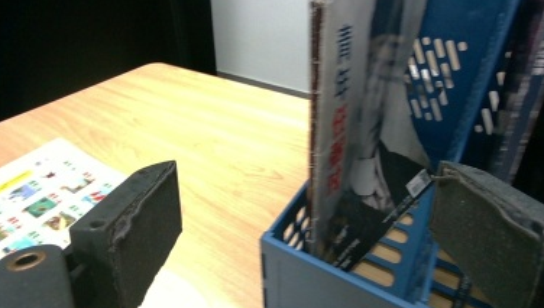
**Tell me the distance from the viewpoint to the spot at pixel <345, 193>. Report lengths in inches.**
~8.7 inches

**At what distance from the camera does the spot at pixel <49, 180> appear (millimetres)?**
~322 millimetres

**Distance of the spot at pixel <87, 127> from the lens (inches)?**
~17.4 inches

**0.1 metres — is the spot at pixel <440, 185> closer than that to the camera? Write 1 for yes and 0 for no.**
1

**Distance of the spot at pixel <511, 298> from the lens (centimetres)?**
~6.1 centimetres

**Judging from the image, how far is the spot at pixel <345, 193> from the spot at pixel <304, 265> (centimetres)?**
~7.3 centimetres

